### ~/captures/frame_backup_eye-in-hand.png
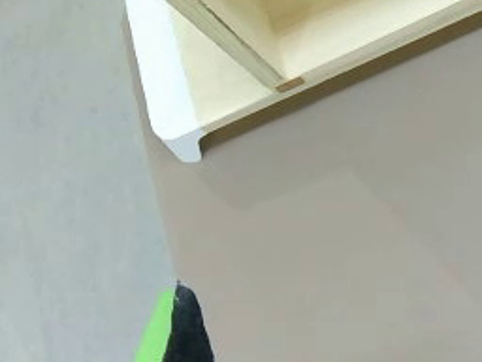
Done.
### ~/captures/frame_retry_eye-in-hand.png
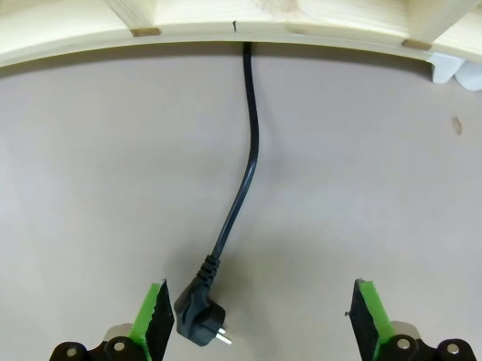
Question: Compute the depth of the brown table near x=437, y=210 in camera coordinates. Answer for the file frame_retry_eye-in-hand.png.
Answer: 0.25m

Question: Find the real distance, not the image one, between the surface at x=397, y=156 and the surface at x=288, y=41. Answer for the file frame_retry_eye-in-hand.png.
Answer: 0.13m

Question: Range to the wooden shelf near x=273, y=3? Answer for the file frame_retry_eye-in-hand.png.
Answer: 0.19m

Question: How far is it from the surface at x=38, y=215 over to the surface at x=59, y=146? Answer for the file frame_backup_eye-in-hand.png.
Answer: 0.18m

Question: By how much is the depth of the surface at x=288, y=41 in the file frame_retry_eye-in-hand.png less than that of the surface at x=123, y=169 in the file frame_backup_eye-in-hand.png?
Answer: 1.33m

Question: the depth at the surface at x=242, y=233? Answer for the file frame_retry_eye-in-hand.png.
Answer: 0.26m

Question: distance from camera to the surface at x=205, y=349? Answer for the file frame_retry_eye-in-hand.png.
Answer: 0.26m

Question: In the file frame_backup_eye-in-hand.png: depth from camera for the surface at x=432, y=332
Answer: 0.48m

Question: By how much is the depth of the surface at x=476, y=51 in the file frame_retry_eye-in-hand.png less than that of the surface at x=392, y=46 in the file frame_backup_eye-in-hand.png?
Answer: 0.30m

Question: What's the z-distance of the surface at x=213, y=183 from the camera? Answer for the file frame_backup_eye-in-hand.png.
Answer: 0.57m

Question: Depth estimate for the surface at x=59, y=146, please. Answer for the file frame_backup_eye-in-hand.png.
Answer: 1.63m

